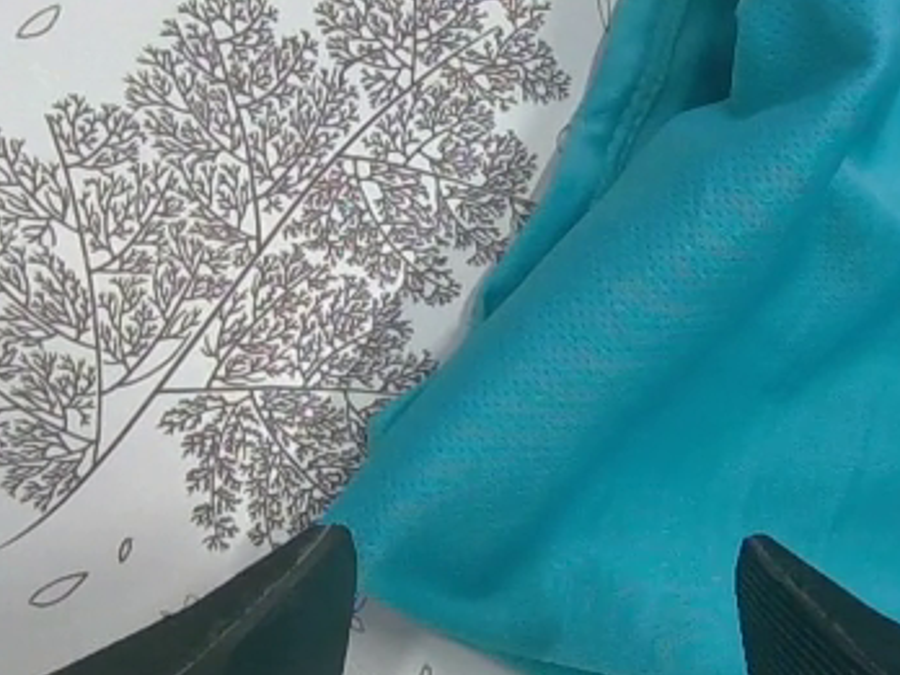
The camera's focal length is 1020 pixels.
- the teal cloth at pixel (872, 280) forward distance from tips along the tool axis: 0.064 m
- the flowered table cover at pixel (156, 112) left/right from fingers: Left: 0.062 m
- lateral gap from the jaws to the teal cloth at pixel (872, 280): Right: 0.063 m
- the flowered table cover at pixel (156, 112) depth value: 0.163 m
